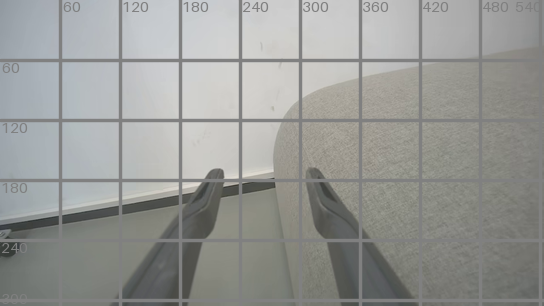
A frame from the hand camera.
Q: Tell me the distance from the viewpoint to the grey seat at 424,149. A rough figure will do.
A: It's roughly 15 centimeters from the lens.
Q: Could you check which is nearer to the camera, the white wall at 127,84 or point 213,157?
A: The white wall at 127,84.
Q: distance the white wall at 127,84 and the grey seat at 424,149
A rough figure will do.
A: Just about 52 centimeters.
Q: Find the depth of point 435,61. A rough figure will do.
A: 42 centimeters, roughly.
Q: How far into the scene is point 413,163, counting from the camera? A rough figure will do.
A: Close to 14 centimeters.
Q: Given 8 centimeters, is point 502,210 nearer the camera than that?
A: no
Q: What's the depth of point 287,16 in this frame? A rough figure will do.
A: Depth: 37 centimeters.
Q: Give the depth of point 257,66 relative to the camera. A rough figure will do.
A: Point 257,66 sits about 42 centimeters away.
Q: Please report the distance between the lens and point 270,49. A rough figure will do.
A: Close to 40 centimeters.
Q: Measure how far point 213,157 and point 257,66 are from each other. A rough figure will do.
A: Just about 25 centimeters.
